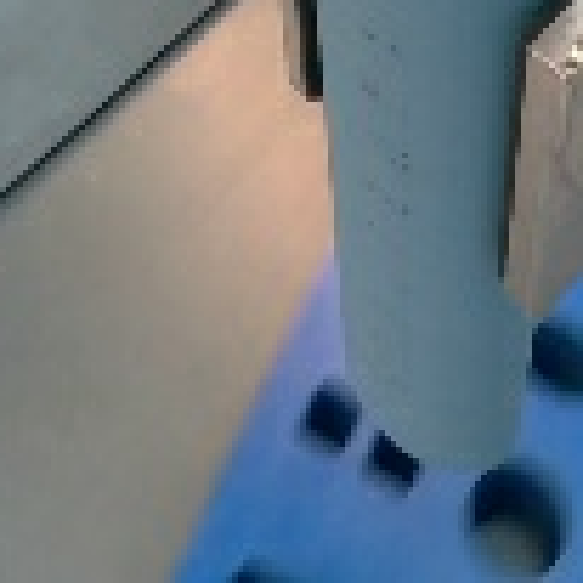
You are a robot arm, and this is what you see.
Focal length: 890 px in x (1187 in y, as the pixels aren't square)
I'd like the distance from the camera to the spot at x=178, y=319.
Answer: 49 centimetres.
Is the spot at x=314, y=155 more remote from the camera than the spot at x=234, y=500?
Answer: Yes.
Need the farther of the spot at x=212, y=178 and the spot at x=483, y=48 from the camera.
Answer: The spot at x=212, y=178.
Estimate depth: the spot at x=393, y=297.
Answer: 15 centimetres.
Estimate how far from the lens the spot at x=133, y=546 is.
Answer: 43 centimetres.
